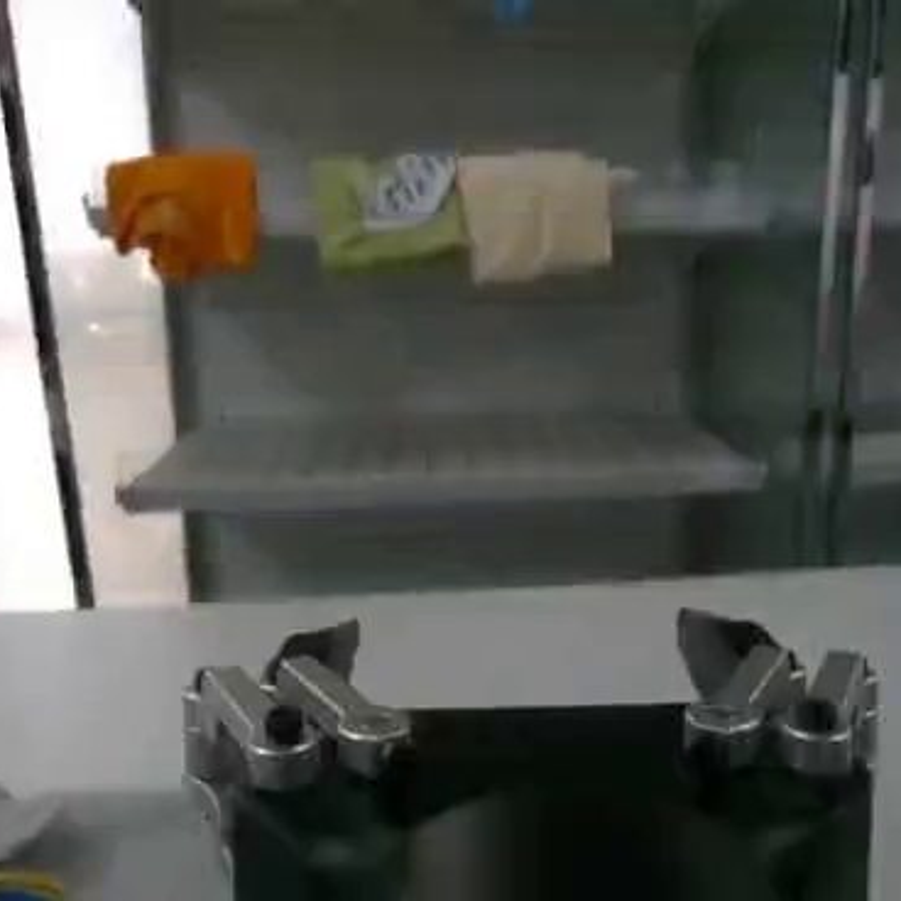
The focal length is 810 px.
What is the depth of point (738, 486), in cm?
116.3
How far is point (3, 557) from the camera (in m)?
1.737
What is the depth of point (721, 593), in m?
0.585
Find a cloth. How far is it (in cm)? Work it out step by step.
Position in the image: (182, 194)
Opposite edges: (111, 221), (258, 211)
Span in the image = √((258 − 111)² + (221 − 211)²) = 147 px
Physical span ≈ 18.5 cm
Depth = focal length × physical span ÷ span in the image = 810 × 18.5 ÷ 147 = 101.9 cm
